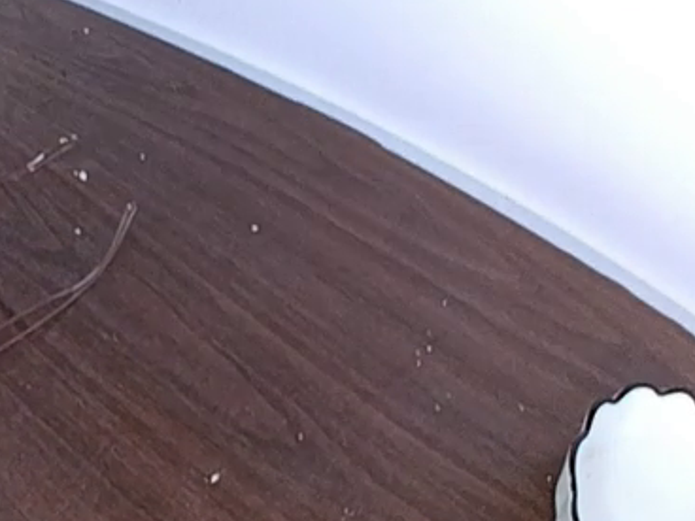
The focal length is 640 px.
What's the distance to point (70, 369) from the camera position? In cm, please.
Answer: Somewhere near 35.0 centimeters.
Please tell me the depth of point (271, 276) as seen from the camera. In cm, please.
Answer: It's 41.3 centimeters away.
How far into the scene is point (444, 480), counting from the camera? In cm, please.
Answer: Roughly 34.4 centimeters from the viewpoint.
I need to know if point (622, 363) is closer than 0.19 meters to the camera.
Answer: No
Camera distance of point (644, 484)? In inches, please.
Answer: Around 13.7 inches.
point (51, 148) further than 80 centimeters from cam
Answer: No
